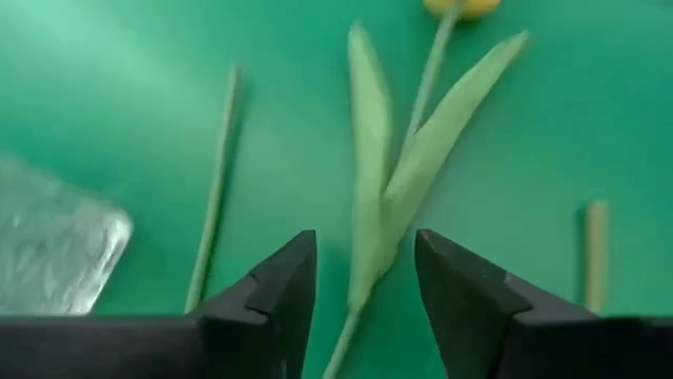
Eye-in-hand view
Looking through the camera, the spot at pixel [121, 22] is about 174mm away.
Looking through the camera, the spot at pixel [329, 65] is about 151mm away.
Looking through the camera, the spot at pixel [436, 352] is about 118mm away.
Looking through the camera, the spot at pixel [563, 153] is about 128mm away.
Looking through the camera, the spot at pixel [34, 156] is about 157mm away.
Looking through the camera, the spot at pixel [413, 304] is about 122mm away.
